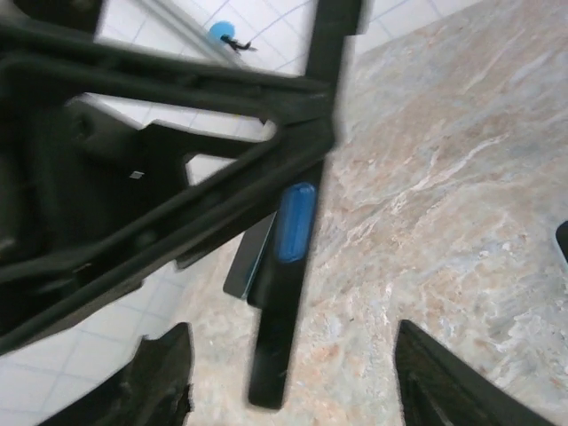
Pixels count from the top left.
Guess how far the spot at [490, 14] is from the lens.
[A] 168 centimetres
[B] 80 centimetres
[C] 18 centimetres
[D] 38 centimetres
D
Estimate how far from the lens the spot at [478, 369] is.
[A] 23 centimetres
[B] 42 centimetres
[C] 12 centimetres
A
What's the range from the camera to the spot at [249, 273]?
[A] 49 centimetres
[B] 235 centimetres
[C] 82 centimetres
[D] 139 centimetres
A
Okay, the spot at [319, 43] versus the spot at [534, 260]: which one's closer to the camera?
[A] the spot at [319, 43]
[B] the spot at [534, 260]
A
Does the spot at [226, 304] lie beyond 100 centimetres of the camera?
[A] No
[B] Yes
A
